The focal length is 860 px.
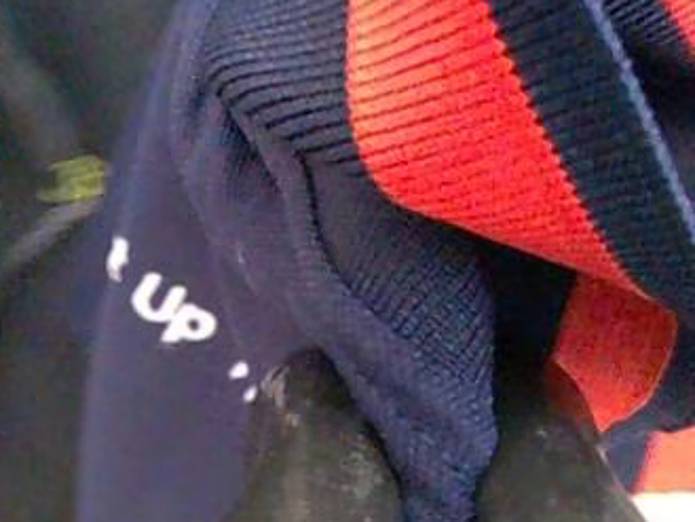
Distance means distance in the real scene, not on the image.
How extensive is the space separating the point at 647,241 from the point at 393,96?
0.074 feet

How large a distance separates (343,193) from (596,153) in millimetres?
21

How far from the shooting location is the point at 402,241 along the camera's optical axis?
72 millimetres

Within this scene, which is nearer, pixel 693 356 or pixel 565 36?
pixel 565 36

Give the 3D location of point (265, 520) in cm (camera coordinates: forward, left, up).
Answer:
(6.2, 0.6, -1.9)

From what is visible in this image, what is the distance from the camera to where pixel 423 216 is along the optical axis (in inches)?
2.85

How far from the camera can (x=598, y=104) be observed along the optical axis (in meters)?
0.061

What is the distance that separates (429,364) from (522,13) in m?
0.027

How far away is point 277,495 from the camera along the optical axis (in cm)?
6.3

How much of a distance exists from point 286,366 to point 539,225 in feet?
0.088

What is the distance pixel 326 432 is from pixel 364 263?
0.014 metres

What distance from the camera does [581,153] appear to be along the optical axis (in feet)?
0.206

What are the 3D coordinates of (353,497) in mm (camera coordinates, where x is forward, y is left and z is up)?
(63, 0, -18)

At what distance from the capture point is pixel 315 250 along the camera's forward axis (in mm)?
74

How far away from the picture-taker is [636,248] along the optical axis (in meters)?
0.067

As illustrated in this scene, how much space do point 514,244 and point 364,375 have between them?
0.054 ft

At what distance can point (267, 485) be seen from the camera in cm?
6.5

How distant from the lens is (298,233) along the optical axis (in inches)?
2.93

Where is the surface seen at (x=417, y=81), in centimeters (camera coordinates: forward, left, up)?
(6.5, -0.5, 1.3)
